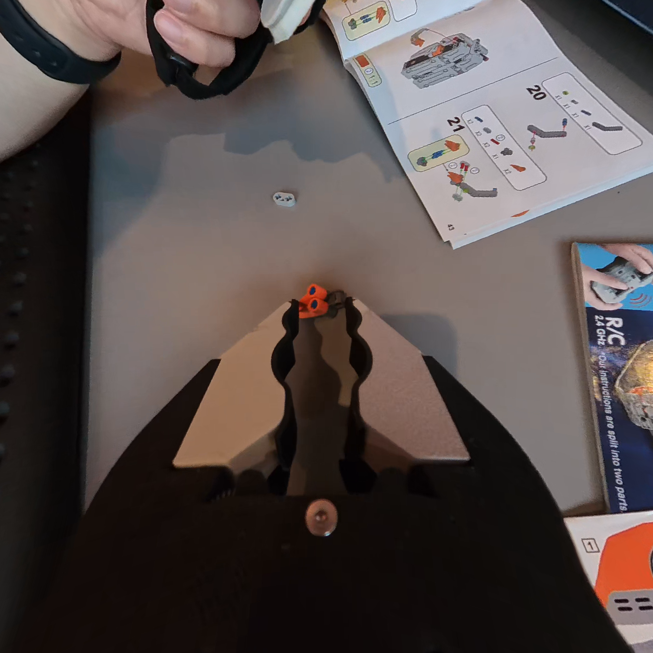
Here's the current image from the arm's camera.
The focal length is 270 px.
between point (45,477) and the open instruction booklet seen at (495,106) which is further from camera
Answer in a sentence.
As for point (45,477) and the open instruction booklet seen at (495,106), the farther away is the open instruction booklet seen at (495,106).
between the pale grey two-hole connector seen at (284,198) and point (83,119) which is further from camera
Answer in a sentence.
As for the pale grey two-hole connector seen at (284,198) and point (83,119), the farther away is point (83,119).
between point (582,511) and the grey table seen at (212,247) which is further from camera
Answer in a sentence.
As for point (582,511) and the grey table seen at (212,247), the farther away is the grey table seen at (212,247).
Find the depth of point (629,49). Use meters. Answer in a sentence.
Point (629,49) lies at roughly 0.18 meters from the camera.
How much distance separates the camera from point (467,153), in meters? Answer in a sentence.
In camera coordinates, point (467,153) has a depth of 0.17 meters.
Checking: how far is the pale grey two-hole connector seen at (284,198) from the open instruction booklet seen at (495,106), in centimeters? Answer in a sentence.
The vector from the pale grey two-hole connector seen at (284,198) to the open instruction booklet seen at (495,106) has a length of 15 centimeters.
